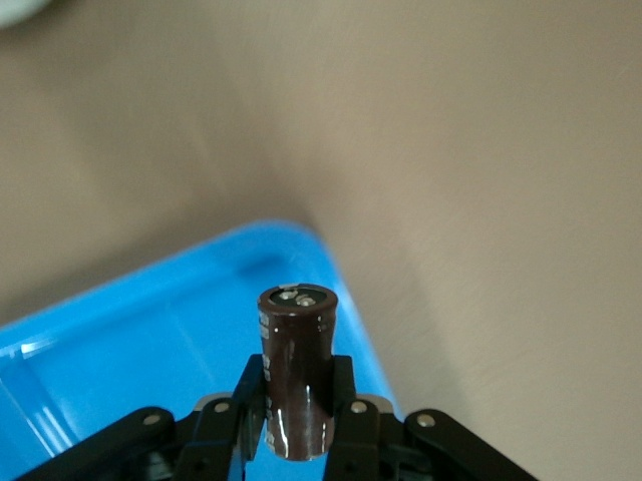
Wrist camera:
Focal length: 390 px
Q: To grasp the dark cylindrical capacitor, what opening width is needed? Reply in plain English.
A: The true width of the dark cylindrical capacitor is 2.4 cm.
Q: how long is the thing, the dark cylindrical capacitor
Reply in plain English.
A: The object referred to as the dark cylindrical capacitor is roughly 6.3 cm long.
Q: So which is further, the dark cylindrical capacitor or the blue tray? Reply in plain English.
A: Measured from the camera, the farther of the dark cylindrical capacitor and the blue tray is the blue tray.
